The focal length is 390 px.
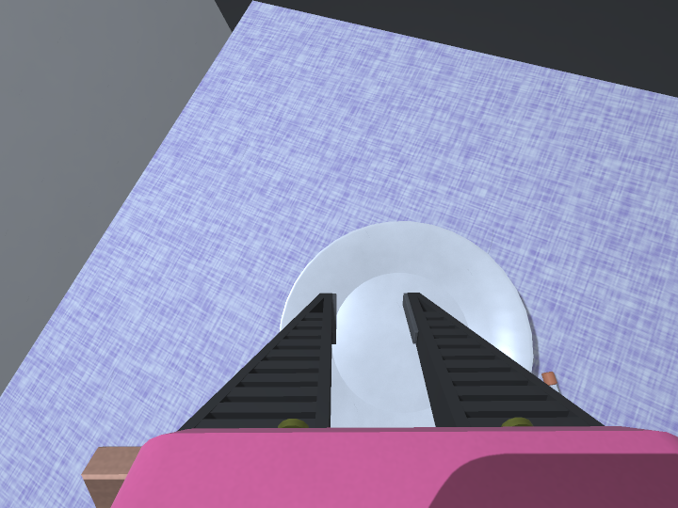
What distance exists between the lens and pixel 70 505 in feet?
1.389

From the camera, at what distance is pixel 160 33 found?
59.4 centimetres

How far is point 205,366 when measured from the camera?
44.0cm

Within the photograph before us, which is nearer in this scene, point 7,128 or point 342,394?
point 342,394

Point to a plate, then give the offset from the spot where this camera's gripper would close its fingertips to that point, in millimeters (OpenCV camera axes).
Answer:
(379, 321), offset (33, 57, 288)

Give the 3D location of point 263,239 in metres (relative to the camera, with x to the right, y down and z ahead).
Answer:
(-0.092, -0.018, 0.474)

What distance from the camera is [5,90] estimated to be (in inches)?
17.71

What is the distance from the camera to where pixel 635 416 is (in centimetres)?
35.0

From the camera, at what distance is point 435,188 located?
1.477 ft

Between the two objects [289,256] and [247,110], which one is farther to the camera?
[247,110]

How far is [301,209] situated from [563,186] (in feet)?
0.965

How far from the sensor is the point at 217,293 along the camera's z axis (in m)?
0.464

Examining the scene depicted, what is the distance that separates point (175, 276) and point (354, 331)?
23.5 cm

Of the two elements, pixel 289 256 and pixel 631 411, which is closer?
pixel 631 411

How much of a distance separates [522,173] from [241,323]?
359mm

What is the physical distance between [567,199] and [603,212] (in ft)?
0.117

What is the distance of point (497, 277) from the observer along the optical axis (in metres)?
0.387

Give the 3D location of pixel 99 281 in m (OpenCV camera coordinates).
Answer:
(-0.308, 0.036, 0.501)
